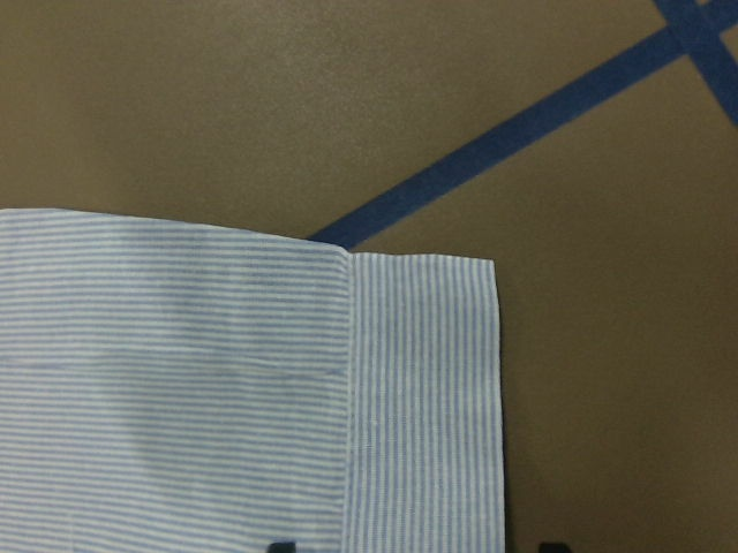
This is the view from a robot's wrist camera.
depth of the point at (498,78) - 6.4 inches
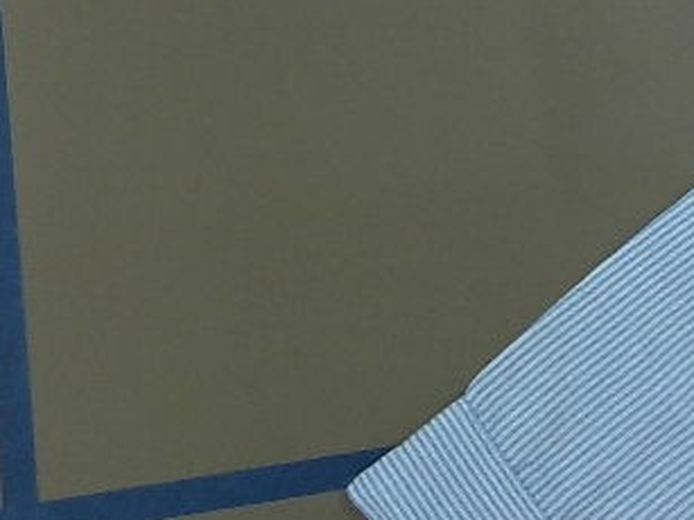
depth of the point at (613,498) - 12.5 inches
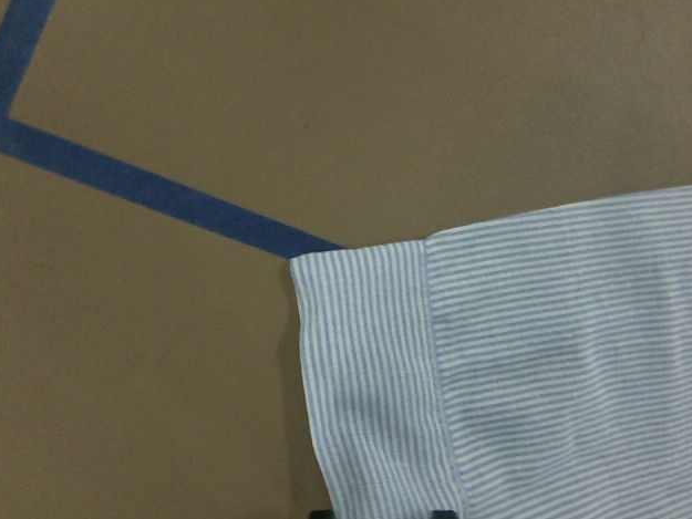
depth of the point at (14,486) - 5.6 inches
